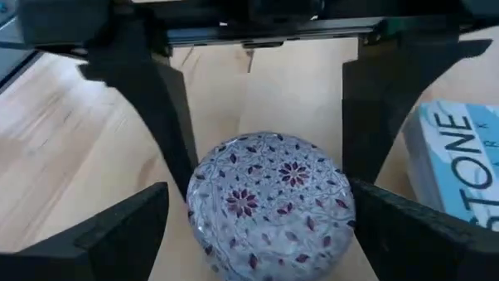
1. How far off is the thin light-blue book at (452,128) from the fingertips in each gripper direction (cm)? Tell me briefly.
Move 9.1 cm right, 2.0 cm up and 2.3 cm forward.
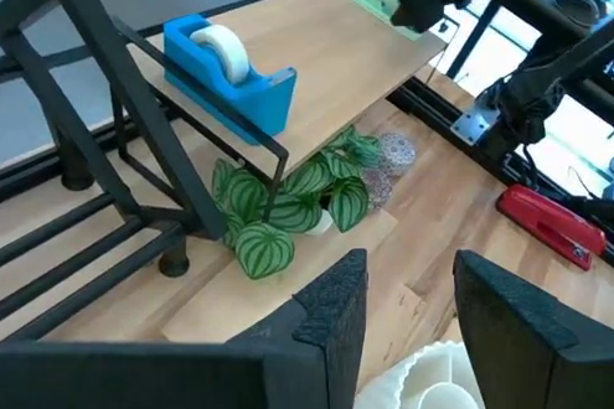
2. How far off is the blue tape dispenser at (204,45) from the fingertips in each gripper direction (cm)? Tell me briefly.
Move 14.4 cm left, 6.5 cm up and 25.1 cm forward.
